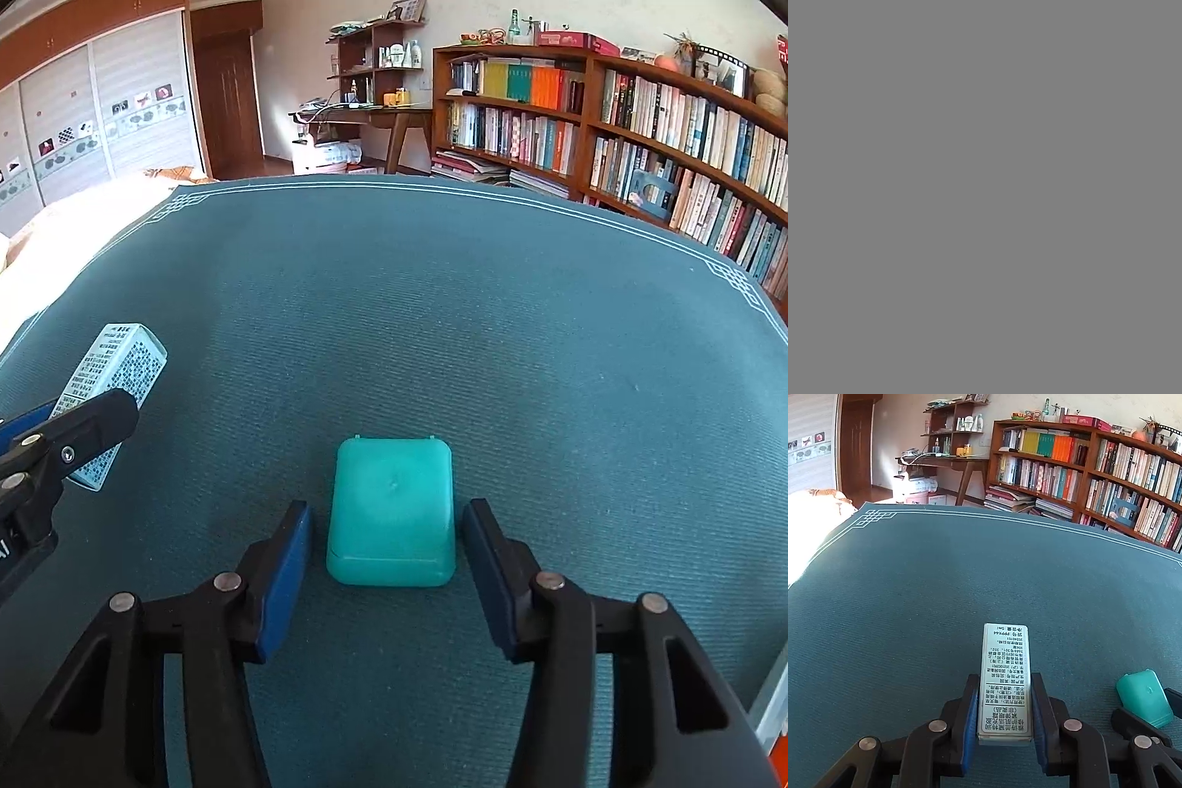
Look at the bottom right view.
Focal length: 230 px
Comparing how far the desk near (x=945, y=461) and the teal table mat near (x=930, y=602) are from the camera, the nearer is the teal table mat.
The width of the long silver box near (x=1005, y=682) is 23 millimetres.
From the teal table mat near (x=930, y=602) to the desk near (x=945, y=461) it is 1711 millimetres.
